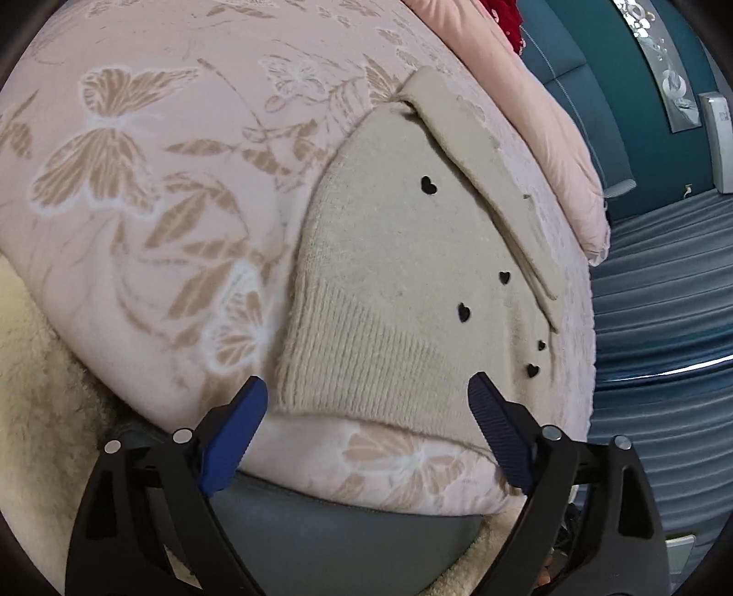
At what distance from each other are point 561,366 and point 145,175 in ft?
2.461

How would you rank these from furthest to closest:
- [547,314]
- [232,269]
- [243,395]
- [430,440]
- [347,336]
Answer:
1. [547,314]
2. [430,440]
3. [347,336]
4. [232,269]
5. [243,395]

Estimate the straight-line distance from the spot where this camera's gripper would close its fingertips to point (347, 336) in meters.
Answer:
0.044

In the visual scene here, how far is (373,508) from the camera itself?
0.194 m

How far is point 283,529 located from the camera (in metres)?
0.150

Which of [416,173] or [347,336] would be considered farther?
[416,173]

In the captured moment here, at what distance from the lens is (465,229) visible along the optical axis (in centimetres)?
28.9

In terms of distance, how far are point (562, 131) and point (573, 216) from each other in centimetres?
43.0

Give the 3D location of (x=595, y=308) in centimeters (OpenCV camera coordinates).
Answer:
(164.2, 7.5, 152.1)

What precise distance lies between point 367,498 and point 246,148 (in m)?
0.264

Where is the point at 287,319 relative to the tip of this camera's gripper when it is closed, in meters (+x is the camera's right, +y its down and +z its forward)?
(-0.043, -0.023, 0.022)

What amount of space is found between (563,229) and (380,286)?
114.5cm

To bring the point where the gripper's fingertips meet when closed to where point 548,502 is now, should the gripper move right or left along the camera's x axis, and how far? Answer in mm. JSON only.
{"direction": "right", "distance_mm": 43}

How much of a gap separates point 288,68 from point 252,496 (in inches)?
13.42

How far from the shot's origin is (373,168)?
8.39 inches

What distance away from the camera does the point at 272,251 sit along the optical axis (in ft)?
0.500

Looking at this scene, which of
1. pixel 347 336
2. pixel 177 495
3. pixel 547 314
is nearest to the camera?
pixel 177 495

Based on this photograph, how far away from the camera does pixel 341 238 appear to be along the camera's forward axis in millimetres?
180

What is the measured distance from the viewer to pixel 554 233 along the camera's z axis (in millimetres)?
729

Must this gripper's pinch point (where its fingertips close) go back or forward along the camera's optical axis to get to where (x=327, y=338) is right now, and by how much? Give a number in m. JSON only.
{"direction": "forward", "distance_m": 0.032}

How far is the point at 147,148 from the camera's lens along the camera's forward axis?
0.348ft

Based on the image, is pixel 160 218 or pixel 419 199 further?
pixel 419 199

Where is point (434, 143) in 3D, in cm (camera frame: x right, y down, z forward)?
(8.0, -18.2, 29.0)

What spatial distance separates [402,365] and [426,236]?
114mm

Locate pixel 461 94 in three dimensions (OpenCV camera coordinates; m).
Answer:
(0.208, -0.443, 0.472)

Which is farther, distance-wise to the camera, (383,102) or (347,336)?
(383,102)

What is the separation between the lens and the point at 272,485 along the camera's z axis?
0.156 m
